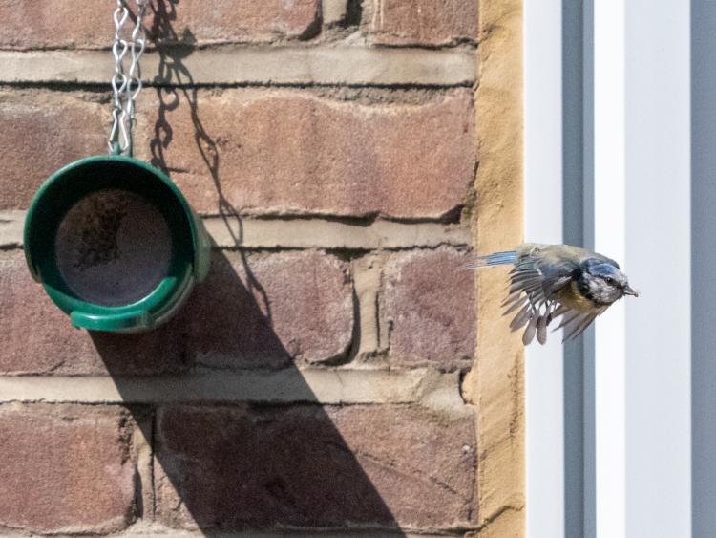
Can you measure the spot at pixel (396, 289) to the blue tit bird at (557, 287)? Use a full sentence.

The blue tit bird at (557, 287) lies at a distance from the spot at pixel (396, 289) of about 233 mm.

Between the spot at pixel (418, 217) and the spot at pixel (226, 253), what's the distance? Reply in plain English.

Straight-line distance, the spot at pixel (418, 217) to the spot at pixel (226, 253): 133 mm.

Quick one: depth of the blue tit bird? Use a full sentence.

From where the picture was taken, the blue tit bird is about 692 mm away.

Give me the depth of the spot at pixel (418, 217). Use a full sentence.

Seen from the camera, the spot at pixel (418, 217) lies at a depth of 912 mm.

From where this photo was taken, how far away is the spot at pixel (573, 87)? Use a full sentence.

From the lens, the spot at pixel (573, 87) is about 879 mm away.

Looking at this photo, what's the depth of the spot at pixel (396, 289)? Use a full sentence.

Looking through the camera, the spot at pixel (396, 289) is about 912 mm away.

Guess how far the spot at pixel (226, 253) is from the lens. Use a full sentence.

From the viewpoint of this photo, the spot at pixel (226, 253) is 915 mm away.

